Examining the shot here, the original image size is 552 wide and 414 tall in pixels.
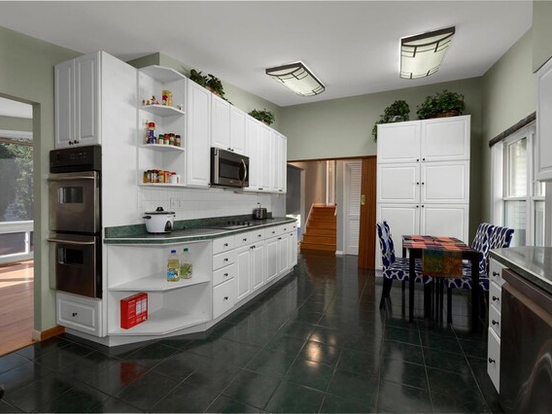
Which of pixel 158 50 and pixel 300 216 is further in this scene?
pixel 300 216

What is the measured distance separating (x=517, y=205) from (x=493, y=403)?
261 centimetres

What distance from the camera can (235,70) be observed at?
3939mm

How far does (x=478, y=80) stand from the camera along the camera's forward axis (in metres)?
4.50

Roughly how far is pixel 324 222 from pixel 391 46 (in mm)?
5431

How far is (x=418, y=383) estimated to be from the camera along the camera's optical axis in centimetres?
208

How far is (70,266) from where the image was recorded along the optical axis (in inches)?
104

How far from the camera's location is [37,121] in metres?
2.69

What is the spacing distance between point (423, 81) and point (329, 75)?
155 centimetres

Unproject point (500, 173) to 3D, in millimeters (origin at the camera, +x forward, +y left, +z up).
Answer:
(3941, -2937, 438)

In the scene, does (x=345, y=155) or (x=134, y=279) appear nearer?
(x=134, y=279)

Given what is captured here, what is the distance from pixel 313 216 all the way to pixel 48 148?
686cm

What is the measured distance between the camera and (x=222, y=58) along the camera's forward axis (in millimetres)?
3571

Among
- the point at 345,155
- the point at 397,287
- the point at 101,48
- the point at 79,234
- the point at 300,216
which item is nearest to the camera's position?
the point at 79,234

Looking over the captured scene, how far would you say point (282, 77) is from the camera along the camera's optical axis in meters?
4.02

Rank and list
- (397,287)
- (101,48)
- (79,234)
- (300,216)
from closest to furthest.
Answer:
1. (79,234)
2. (101,48)
3. (397,287)
4. (300,216)

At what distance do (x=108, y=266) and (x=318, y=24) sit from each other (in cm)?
301

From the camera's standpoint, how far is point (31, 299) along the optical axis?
3.71 metres

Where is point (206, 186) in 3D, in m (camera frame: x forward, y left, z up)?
(3.42, 0.81, 0.24)

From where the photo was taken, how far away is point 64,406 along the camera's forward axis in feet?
5.91

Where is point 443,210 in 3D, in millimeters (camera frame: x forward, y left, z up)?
(4432, -2471, -51)

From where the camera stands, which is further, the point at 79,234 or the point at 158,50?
the point at 158,50

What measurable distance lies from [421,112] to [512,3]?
198cm
